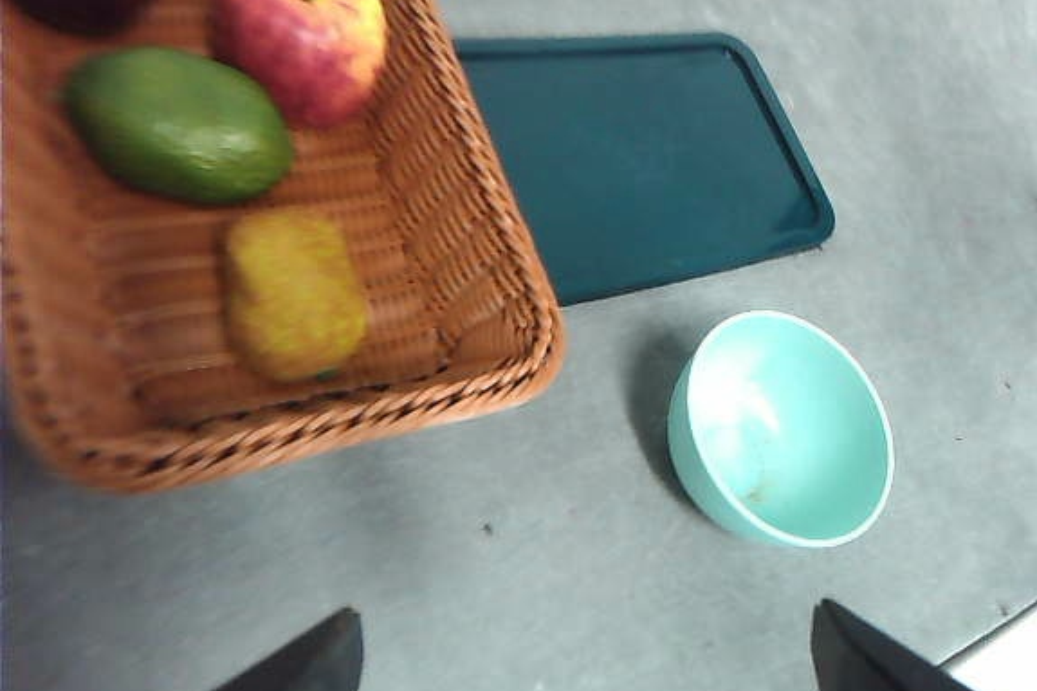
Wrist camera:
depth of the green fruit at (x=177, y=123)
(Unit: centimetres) 31.0
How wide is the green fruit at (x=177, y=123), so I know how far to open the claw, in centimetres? 5.6
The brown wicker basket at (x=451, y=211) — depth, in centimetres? 37.0
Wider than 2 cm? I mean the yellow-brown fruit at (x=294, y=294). Yes
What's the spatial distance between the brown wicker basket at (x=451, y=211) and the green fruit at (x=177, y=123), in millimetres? 112
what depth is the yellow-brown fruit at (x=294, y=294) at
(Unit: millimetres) 310
